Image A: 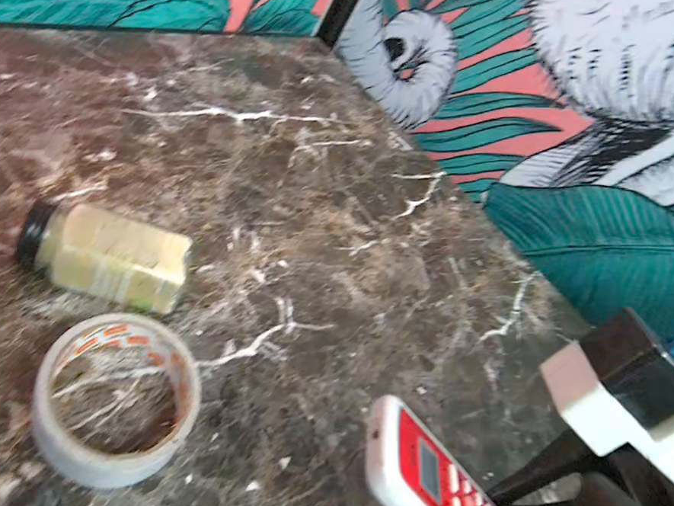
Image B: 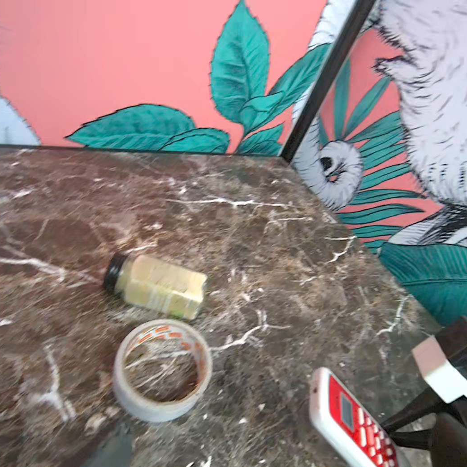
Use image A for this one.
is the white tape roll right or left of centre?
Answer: Left
